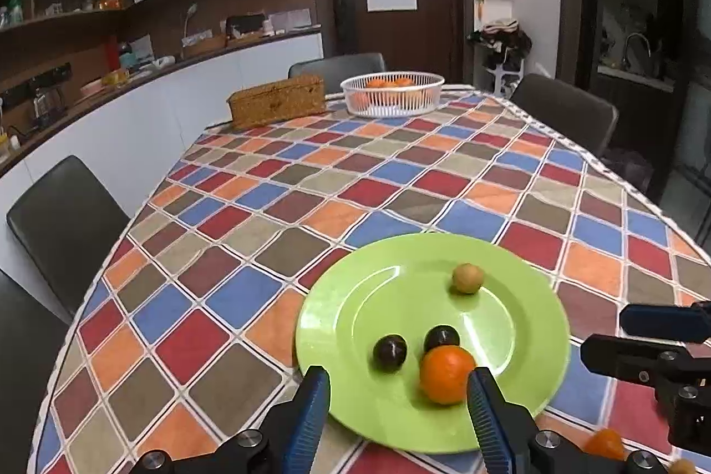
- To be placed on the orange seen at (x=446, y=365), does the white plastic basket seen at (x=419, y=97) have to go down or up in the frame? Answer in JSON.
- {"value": "down"}
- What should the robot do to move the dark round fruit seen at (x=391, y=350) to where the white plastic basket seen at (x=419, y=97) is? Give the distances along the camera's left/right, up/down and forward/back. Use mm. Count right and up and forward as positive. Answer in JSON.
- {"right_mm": 54, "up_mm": 496, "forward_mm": 479}
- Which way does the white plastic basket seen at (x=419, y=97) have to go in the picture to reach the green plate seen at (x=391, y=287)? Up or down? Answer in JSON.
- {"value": "down"}
